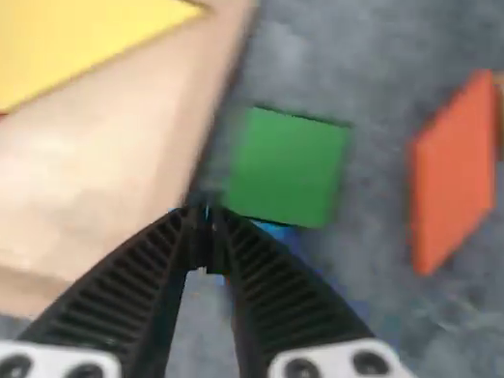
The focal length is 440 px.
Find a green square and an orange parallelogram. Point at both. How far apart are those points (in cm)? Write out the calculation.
Green square: at (288, 167), depth ≈ 14.4 cm
Orange parallelogram: at (452, 176), depth ≈ 15.0 cm
Difference in the image plane ≈ 5.7 cm
Depth difference = 15.0 − 14.4 = 0.6 cm
Total distance = √(difference in the image plane² + depth difference²) = √(5.7² + 0.6²) = 5.7 cm
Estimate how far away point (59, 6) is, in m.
0.132
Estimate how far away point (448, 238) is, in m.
0.152
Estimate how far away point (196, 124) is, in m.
0.140
